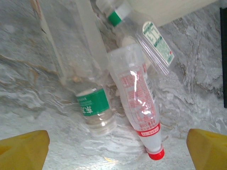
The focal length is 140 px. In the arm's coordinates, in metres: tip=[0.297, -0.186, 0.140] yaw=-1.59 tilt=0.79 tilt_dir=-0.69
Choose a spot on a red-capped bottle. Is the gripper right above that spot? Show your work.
Red-capped bottle: pixel (136, 103)
Spot straight below the gripper: (70, 120)
Offset right in the image ≈ 0.081 m
Offset up in the image ≈ 0.024 m
Image right, in the arm's axes = (cos(yaw), sin(yaw)) = (cos(-1.59), sin(-1.59)) = (-0.019, -1.000)
Image up, in the arm's axes = (-sin(yaw), cos(yaw)) = (1.000, -0.019)
Move = offset right · image right + offset up · image up = 0.081 · (-0.019, -1.000) + 0.024 · (1.000, -0.019) = (0.022, -0.081) m
Target = tip + move = (0.297, -0.186) + (0.022, -0.081) = (0.319, -0.267) m
Distance to move = √(0.022² + (-0.081)²) = 0.084 m
Lined up (within 0.02 m)? 0.084 ≥ 0.02, so no
